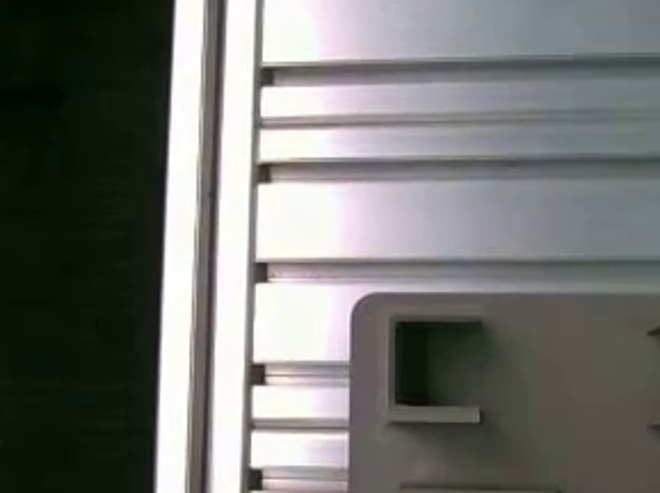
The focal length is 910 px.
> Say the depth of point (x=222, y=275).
About 34.7 centimeters
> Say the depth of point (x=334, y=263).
About 34.8 centimeters
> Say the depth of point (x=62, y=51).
About 133.8 centimeters
